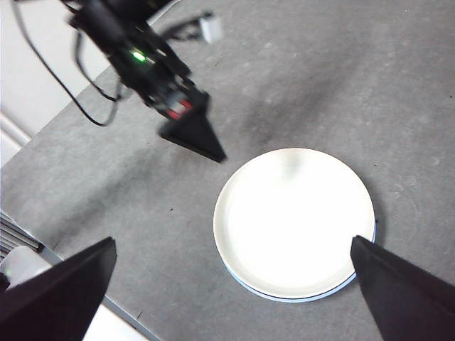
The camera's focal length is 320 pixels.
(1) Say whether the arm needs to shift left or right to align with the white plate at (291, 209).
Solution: I'd say right.
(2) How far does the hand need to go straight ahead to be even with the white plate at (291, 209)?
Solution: Estimated 29 cm.
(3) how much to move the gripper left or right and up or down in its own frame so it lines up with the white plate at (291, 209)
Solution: It's 8 cm right and 14 cm down.
